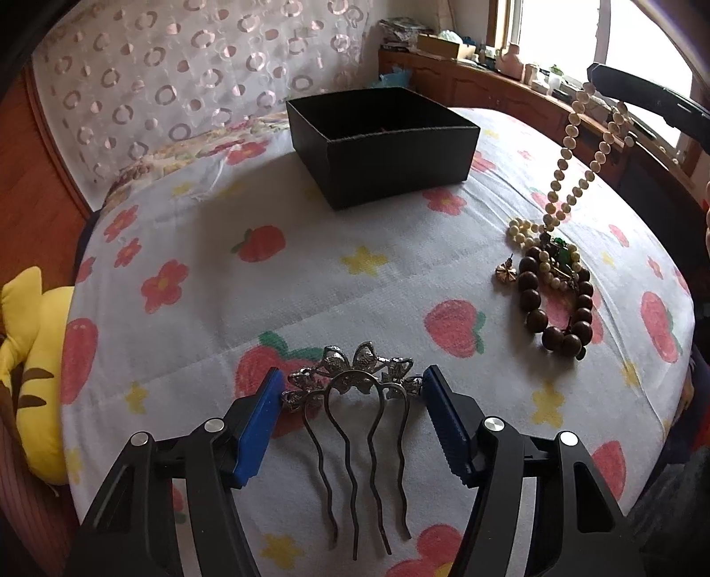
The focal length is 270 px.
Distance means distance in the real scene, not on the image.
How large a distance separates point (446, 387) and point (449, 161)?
0.17 meters

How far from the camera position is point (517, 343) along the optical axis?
13.2 cm

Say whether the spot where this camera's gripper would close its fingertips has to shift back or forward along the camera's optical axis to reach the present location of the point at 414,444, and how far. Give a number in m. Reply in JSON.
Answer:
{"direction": "back", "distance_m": 0.023}

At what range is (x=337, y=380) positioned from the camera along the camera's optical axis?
112 mm

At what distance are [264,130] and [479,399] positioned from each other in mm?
1179

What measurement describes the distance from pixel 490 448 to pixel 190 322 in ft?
0.53

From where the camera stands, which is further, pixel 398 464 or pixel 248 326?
pixel 248 326

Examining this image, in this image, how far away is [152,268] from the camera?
169 millimetres

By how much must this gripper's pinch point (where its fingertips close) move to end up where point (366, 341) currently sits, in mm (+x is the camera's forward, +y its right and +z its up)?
(5, 6, 15)

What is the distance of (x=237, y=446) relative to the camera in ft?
0.21

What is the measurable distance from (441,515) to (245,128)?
1.32m

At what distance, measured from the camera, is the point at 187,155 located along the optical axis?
0.84 m

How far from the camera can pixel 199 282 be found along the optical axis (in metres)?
0.16

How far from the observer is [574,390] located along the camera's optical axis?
11.3 centimetres

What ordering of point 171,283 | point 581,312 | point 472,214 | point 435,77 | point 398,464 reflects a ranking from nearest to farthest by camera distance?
point 398,464
point 581,312
point 171,283
point 472,214
point 435,77

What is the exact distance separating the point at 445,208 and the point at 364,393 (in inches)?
5.87

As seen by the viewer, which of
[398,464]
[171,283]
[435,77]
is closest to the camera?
[398,464]

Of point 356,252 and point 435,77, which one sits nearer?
point 356,252

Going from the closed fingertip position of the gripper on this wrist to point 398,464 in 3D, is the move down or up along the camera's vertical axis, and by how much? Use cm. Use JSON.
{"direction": "down", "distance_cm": 3.6}

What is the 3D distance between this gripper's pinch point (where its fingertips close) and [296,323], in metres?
0.04

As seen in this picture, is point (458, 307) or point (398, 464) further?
point (458, 307)

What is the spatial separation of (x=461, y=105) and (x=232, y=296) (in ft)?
5.76

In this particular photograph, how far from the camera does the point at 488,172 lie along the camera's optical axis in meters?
0.23

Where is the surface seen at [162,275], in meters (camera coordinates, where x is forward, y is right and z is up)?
(0.164, -0.141, 0.020)

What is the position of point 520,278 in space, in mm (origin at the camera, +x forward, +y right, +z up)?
(144, 101, 14)

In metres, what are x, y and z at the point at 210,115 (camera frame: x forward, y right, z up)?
(1.350, -0.989, 1.274)

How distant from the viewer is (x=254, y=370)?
12.8 cm
